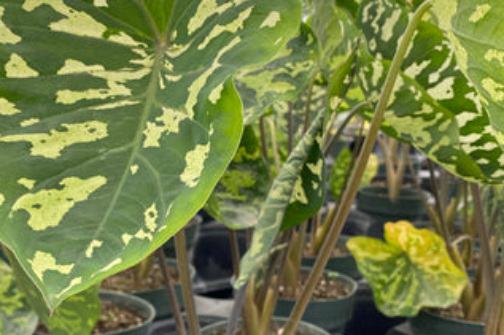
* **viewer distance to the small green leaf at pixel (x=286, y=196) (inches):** 20.2
